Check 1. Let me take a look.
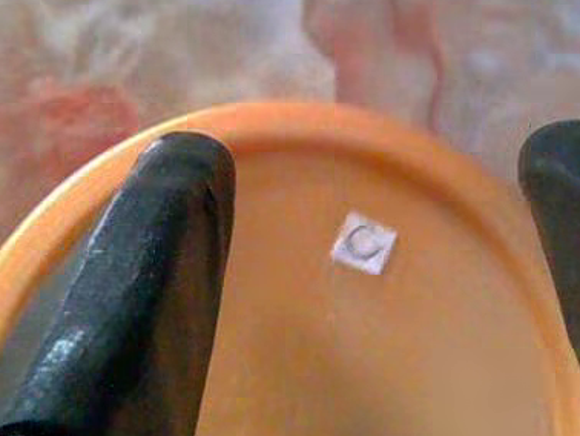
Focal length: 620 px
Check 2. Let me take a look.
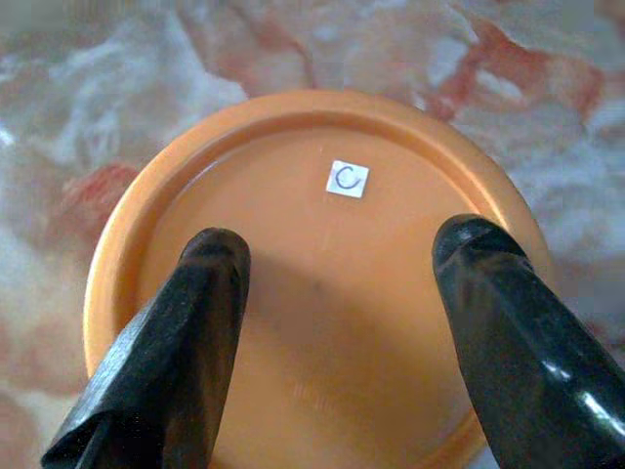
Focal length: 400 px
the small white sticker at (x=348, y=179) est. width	0.5 inches
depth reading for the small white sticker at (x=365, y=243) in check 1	5.5 inches
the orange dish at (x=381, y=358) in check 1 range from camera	5.2 inches
